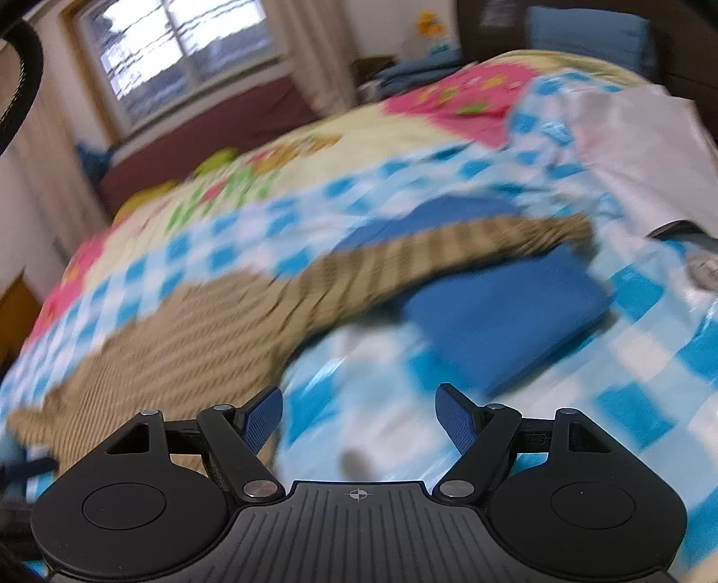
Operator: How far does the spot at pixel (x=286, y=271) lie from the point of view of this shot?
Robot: ~405 mm.
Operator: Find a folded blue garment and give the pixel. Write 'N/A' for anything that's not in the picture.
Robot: (x=502, y=323)
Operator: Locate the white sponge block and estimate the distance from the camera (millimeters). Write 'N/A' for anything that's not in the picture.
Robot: N/A
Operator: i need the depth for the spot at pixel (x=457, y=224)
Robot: ~306 mm.
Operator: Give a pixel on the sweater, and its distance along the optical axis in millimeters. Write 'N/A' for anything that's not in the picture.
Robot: (x=188, y=340), 349 mm
